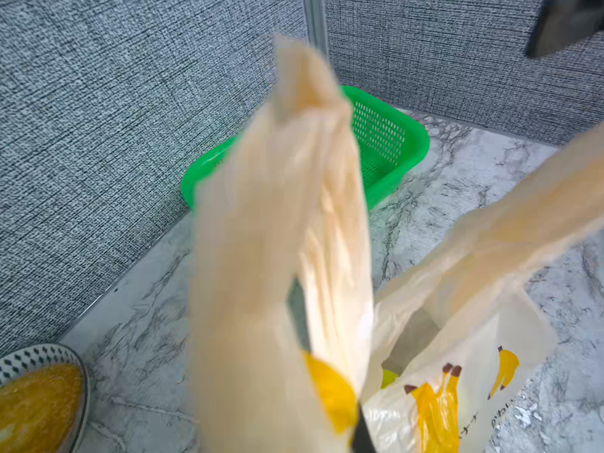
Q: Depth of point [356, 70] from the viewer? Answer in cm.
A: About 68.9cm
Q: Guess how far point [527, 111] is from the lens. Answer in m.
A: About 0.511m
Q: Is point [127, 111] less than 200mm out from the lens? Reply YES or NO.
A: NO
